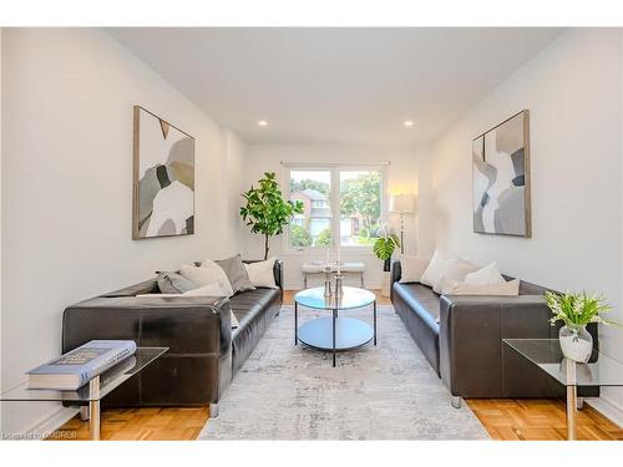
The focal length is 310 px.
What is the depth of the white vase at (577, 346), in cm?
147.0
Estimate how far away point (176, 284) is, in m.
2.36
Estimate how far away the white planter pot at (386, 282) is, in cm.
492.2
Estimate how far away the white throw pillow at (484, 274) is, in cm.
256.4
